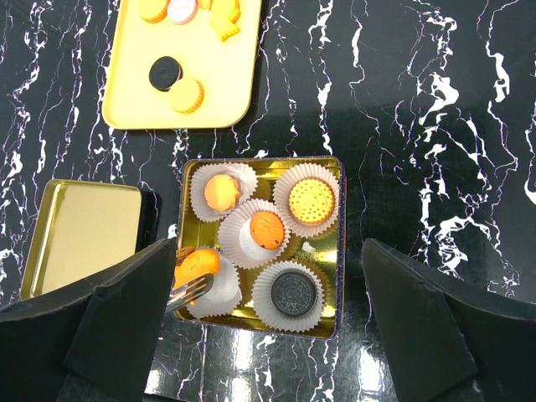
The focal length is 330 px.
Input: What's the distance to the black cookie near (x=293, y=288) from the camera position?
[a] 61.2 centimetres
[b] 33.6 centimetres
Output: b
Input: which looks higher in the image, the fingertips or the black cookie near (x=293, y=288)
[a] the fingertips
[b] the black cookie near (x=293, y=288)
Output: a
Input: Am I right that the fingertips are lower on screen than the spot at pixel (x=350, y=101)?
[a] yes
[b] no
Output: a
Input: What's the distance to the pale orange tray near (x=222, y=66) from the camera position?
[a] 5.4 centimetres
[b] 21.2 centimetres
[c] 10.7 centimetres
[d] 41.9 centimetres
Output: d
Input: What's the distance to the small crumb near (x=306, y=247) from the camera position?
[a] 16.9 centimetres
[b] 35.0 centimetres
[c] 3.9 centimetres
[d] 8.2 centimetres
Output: b
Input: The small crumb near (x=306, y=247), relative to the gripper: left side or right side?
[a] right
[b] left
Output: a
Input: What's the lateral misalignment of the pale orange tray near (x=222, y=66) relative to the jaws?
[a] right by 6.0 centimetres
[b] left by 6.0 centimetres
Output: b
